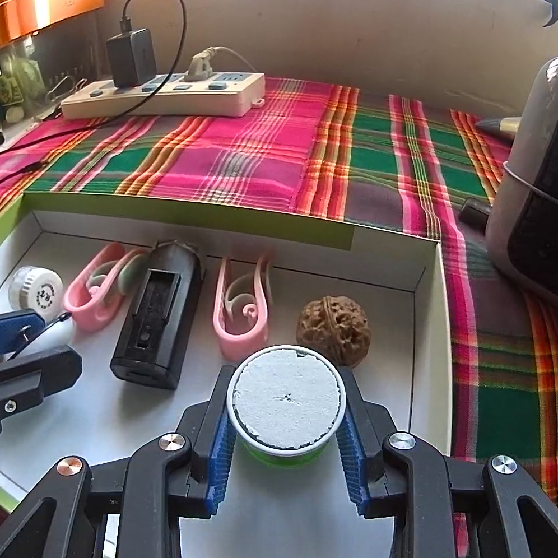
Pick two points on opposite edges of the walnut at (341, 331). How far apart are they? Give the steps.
True size ≈ 2.8 cm
Edges: (303, 309), (368, 346)
Size in pixels = √((368 − 303)² + (346 − 309)²) = 75 px
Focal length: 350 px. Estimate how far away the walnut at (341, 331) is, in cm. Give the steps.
Distance from the camera = focal length × true size ÷ size in pixels = 350 × 2.8 ÷ 75 = 13.1 cm
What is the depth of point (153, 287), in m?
0.136
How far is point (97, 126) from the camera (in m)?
0.308
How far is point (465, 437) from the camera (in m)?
0.117
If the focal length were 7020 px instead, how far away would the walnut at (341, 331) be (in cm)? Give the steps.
Distance from the camera = focal length × true size ÷ size in pixels = 7020 × 2.8 ÷ 75 = 262.1 cm
